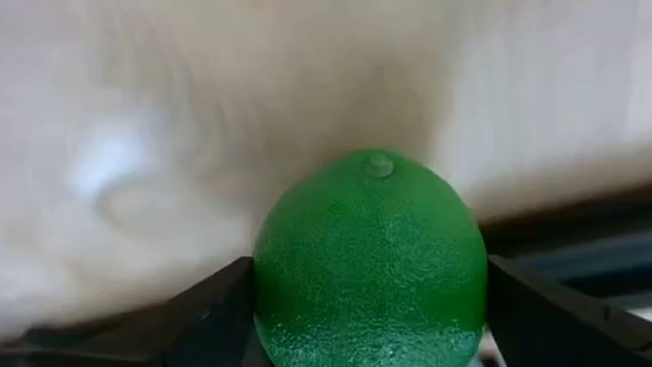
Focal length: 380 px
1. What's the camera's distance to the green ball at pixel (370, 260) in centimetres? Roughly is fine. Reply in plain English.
The green ball at pixel (370, 260) lies at roughly 8 cm from the camera.
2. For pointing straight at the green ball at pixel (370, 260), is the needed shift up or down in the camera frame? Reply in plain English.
To aim directly at the green ball at pixel (370, 260), the end effector must shift, in its own camera frame, up.
